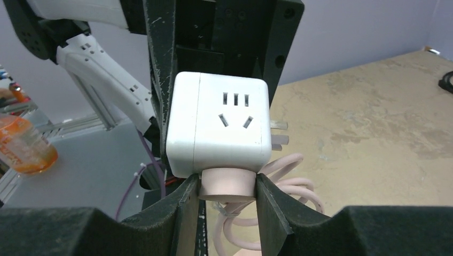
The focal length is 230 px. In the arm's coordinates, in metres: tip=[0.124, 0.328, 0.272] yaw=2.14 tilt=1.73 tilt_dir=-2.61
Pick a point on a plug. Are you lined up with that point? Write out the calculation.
Plug: pixel (219, 122)
Where the gripper would land if lowered vertically: (227, 172)
Gap right in the picture ≈ 0.003 m
Gap up in the picture ≈ 0.003 m
Picture right, in the arm's axes = (cos(yaw), sin(yaw)) = (cos(2.14), sin(2.14)) = (-0.539, 0.842)
Picture up, in the arm's axes = (-sin(yaw), cos(yaw)) = (-0.842, -0.539)
Move = gap right * picture right + gap up * picture up = 0.003 * (-0.539, 0.842) + 0.003 * (-0.842, -0.539) = (-0.004, 0.001) m
Target = tip + move = (0.124, 0.328) + (-0.004, 0.001) = (0.120, 0.329) m
Distance to move = sqrt((-0.004)^2 + 0.001^2) = 0.004 m
Lined up (within 0.02 m)? 0.004 < 0.02, so yes
